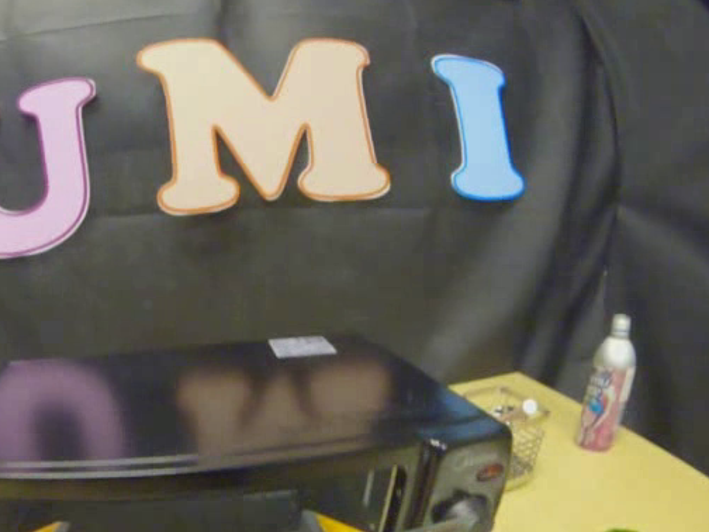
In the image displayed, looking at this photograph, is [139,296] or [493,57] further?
[493,57]

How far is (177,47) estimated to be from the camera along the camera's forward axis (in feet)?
2.00

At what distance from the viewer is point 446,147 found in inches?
30.92

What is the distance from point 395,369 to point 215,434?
144 mm

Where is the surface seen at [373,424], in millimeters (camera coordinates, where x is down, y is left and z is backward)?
(85, -13, -212)

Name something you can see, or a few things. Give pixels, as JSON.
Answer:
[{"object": "counter", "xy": [585, 515]}]

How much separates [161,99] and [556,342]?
905 mm

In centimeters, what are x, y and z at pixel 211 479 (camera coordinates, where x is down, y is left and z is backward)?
(9.6, 5.2, -15.6)

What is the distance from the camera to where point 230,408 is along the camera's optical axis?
219 millimetres

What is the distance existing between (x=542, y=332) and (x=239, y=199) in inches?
26.04

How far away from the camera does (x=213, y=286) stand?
664mm

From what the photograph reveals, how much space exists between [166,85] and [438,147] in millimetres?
449

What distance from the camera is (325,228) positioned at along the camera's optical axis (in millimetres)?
711

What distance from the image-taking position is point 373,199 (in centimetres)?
73.7

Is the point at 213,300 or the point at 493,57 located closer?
the point at 213,300

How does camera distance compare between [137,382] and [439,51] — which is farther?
[439,51]

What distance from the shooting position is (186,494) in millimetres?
152

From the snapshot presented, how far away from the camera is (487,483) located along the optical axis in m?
0.21
